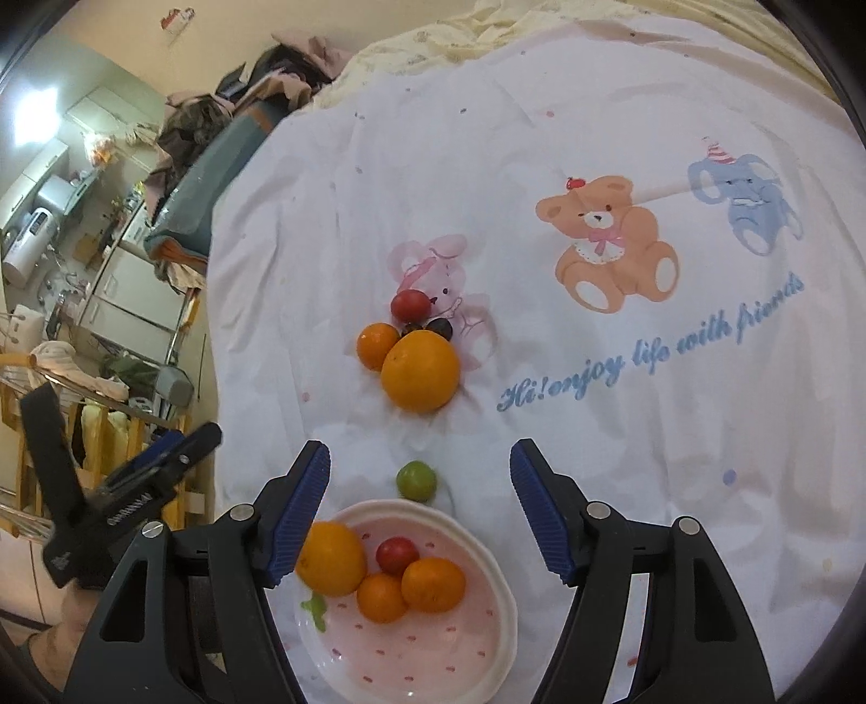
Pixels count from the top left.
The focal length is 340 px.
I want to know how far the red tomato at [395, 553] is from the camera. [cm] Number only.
22
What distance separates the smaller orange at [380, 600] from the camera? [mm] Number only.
193
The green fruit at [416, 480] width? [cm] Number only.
3
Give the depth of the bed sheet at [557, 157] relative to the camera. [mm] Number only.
269
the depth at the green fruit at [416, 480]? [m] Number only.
0.24
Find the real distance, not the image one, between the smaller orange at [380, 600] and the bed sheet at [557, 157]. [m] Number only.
0.42
